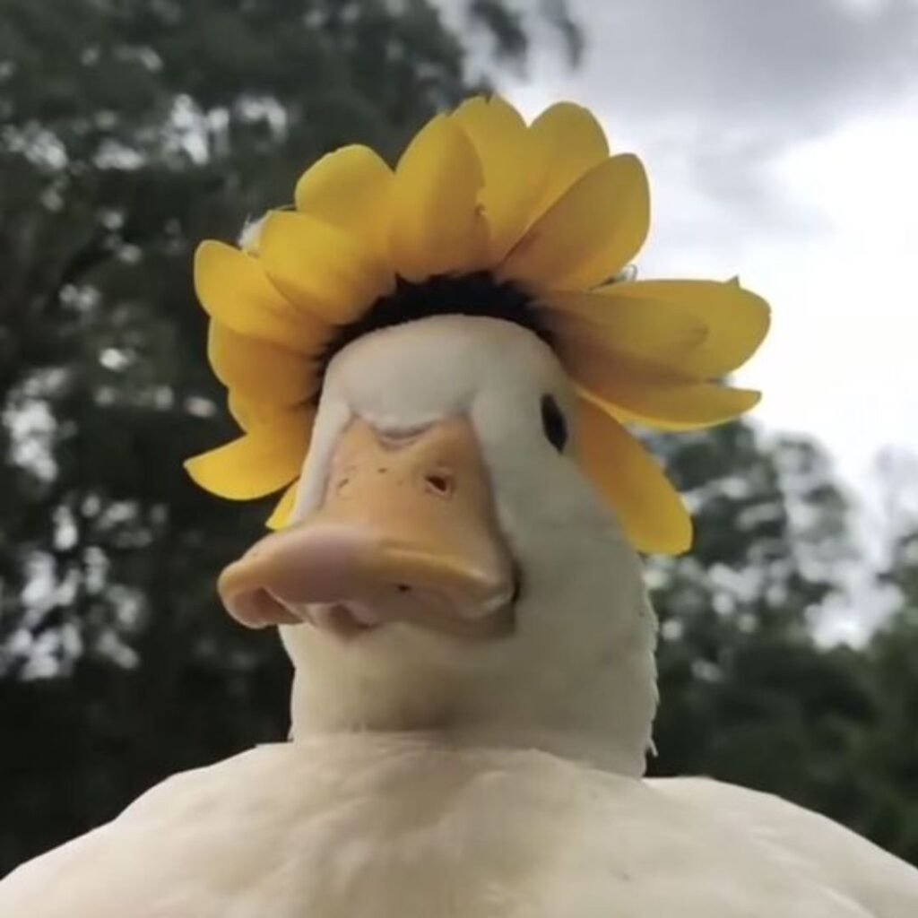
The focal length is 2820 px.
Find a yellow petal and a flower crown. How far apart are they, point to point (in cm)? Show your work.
Yellow petal: at (653, 391), depth ≈ 64.8 cm
Flower crown: at (480, 262), depth ≈ 62.7 cm
Difference in the image plane ≈ 4.9 cm
Depth difference = 64.8 - 62.7 = 2.1 cm
Total distance = √(difference in the image plane² + depth difference²) = √(4.9² + 2.1²) = 5.3 cm
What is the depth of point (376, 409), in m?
0.613
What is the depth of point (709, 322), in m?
0.637
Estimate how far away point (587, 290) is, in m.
0.634
